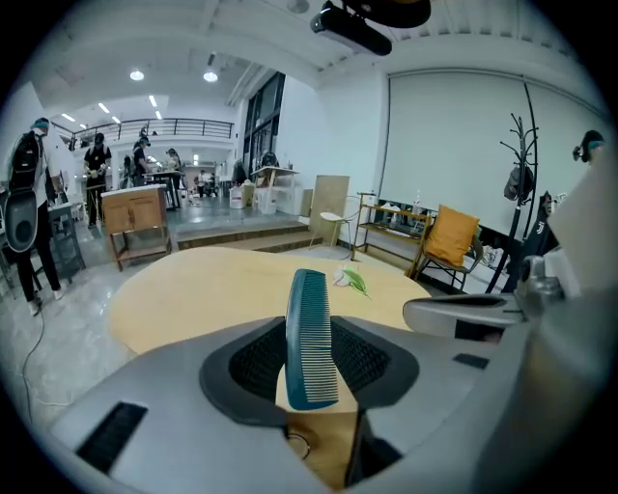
> Could you estimate how far the comb located at x=309, y=339 is from the camera (m)?
0.10
> How far is point x=401, y=257 from me, looking through this camera (m)?
1.45
> What distance is point x=417, y=179 from the camera at (m)?
1.35
> What's the distance from my viewpoint to point x=411, y=289 (m)?
0.43
> Estimate depth: point x=323, y=152. Answer in m.
2.05
